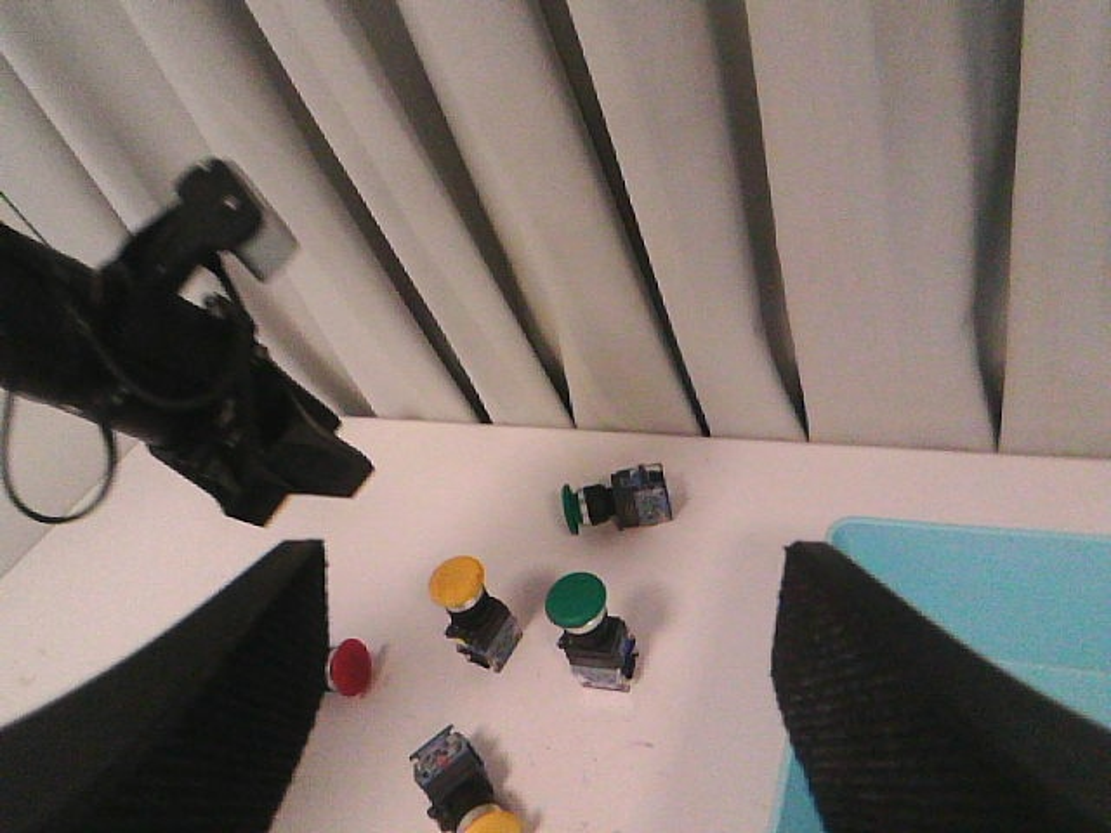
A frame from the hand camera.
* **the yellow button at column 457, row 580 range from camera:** 54cm
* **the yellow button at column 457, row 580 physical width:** 4cm
